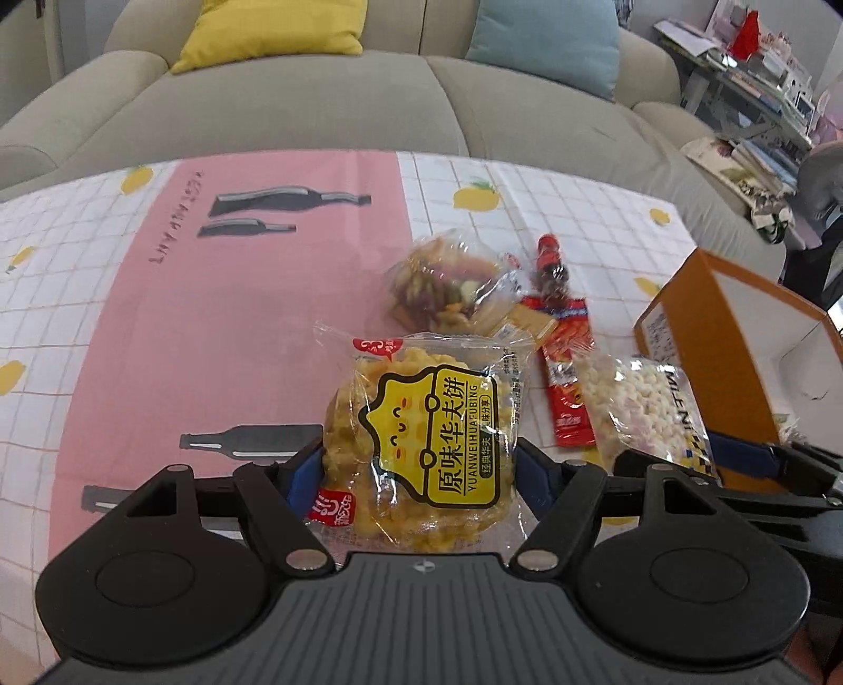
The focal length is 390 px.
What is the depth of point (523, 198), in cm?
44.9
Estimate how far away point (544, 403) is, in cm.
28.6
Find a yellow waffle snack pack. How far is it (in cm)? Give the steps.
Pixel: (421, 443)
Edge pixels: (323, 436), (514, 444)
Span in the image = sqrt((514 - 323)^2 + (444 - 436)^2) = 191 px
Actual span: about 6.8 cm
Distance from the camera = focal length * actual span / span in the image = 390 * 6.8 / 191 = 13.9 cm
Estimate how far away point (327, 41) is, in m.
0.63
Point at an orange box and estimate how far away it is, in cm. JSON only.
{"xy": [727, 337], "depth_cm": 22.3}
